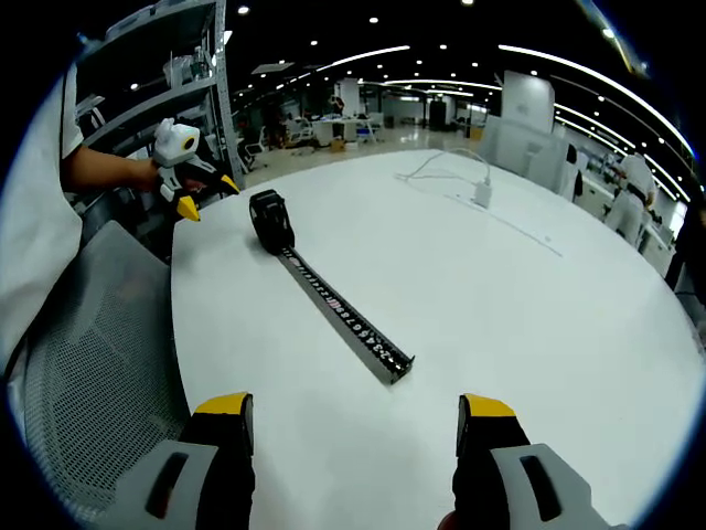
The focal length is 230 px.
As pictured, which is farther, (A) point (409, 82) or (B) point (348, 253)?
(A) point (409, 82)

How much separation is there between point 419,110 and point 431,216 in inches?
233.70

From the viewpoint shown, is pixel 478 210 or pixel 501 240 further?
pixel 478 210

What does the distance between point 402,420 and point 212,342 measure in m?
0.20

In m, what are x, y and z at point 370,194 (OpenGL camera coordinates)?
(0.028, 0.168, -0.438)

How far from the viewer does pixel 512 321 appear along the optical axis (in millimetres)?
207

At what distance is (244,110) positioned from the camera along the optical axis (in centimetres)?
390.0

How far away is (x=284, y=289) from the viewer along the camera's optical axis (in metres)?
0.26

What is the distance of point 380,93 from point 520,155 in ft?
17.19

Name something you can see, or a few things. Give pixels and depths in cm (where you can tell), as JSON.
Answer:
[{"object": "grey mesh chair", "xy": [99, 374]}, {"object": "blade", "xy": [343, 316], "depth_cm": 22.3}, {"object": "case", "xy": [271, 219], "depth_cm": 31.0}]

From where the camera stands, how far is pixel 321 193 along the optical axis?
1.564ft

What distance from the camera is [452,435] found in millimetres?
137

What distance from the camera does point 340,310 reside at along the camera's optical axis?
0.23 m

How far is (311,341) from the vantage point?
0.21 m

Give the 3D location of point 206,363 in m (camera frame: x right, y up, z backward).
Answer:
(-0.148, -0.083, -0.188)

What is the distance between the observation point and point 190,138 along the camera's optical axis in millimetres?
260

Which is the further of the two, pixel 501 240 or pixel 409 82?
pixel 409 82

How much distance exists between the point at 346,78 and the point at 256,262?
5.95 metres
